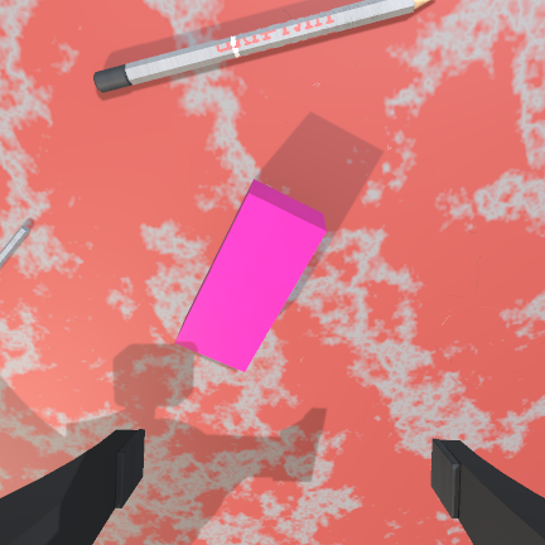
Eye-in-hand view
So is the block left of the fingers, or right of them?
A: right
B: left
B
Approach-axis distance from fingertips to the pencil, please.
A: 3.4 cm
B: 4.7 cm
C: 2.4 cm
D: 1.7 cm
B
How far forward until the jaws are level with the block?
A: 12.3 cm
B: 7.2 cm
B
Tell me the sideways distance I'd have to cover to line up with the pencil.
left: 1.0 cm
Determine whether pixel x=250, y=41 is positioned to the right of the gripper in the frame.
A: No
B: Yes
A
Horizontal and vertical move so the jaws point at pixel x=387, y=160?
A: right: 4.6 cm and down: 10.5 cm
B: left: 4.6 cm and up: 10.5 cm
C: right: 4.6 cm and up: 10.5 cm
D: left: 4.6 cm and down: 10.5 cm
C
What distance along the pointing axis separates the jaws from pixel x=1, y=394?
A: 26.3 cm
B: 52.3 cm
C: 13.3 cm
C
